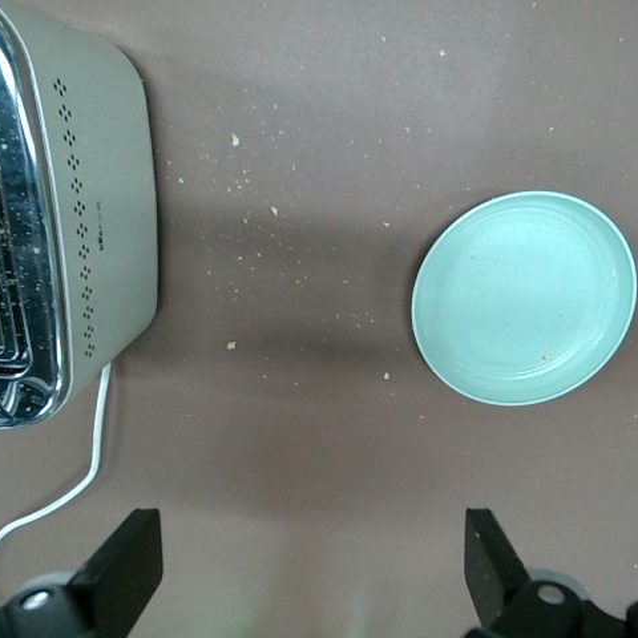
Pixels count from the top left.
Where is the crumb-dotted blue plate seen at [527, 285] left-right relative to the gripper fingers, and how far in inches? Return JSON. Positive means left.
Answer:
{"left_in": -6.8}
How far ahead of your fingertips is the toaster, counting only the way the gripper faces in inches? Return JSON.
Answer:
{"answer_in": 4.6}
would 5 in of forward travel leave the gripper short of the crumb-dotted blue plate
Return JSON.
Answer:
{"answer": true}
Using the camera on the wrist, should the hand be nudged up or down to point right at the crumb-dotted blue plate? Return JSON.
Answer:
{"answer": "up"}
Does the toaster appear on the left or right relative to the tool tip? Return JSON.
Answer:
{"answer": "left"}
Would you say the end effector should go up or down, in its camera view, to point directly at the toaster? Return JSON.
Answer:
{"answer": "up"}
